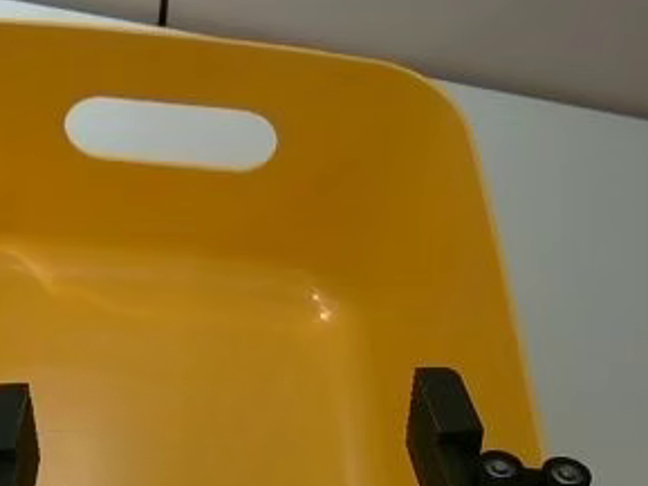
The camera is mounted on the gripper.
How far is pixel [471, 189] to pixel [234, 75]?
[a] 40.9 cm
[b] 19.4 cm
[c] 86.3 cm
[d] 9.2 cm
[d]
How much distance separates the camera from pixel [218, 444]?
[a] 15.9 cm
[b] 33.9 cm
[b]
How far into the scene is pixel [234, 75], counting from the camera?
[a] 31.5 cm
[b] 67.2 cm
[a]
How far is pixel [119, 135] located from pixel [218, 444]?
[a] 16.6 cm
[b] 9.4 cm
[a]
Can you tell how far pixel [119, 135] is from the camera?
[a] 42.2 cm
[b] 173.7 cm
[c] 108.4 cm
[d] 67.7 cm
[a]
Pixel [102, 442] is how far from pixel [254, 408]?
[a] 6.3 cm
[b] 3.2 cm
[a]
